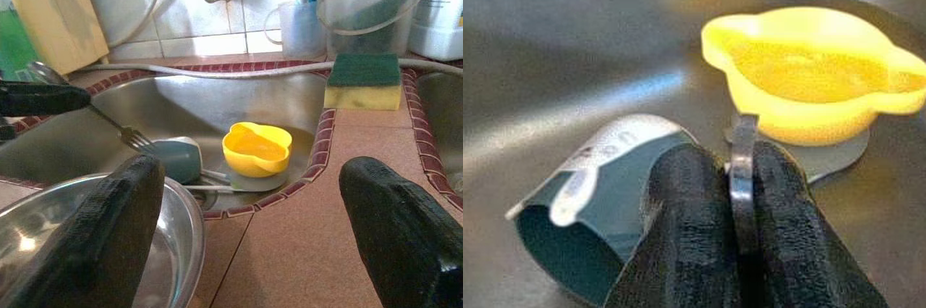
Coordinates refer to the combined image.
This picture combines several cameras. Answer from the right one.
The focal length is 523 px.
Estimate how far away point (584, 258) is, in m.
0.298
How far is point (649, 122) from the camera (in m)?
0.305
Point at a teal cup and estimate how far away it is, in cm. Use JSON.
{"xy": [589, 210], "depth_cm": 25.4}
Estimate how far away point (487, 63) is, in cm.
33.3
